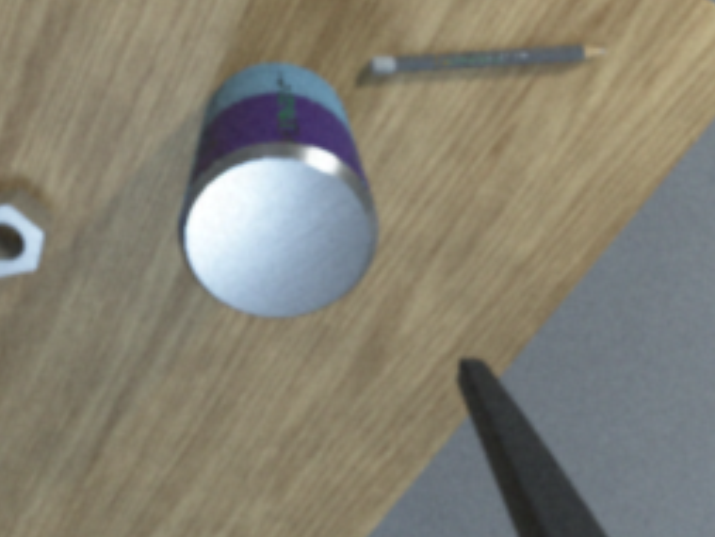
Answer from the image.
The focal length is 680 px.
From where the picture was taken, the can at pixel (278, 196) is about 23.5 cm away.
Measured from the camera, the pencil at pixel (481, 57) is 32.2 cm away.
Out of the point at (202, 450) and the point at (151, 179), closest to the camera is the point at (151, 179).
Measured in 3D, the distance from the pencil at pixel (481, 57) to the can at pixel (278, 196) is 14.4 cm.
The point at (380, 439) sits 46.1 cm from the camera.
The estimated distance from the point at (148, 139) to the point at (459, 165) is 16.2 cm.
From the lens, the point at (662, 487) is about 71.6 cm away.
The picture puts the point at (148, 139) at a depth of 33.0 cm.
